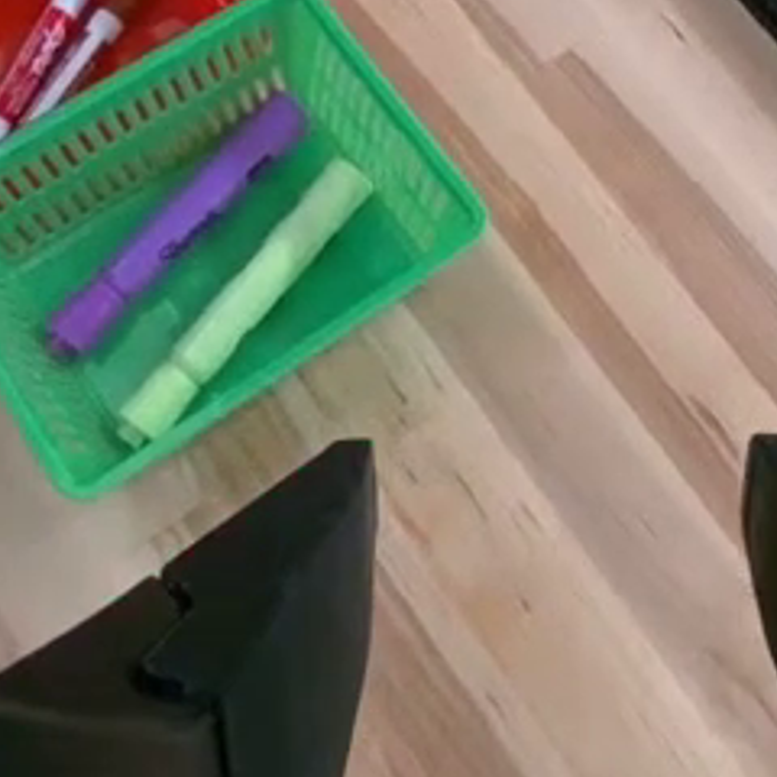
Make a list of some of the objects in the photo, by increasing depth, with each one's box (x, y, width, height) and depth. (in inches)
- light green marker: [117, 159, 255, 288]; 14.3 in
- purple marker: [49, 94, 259, 265]; 14.9 in
- white marker: [19, 10, 104, 116]; 15.4 in

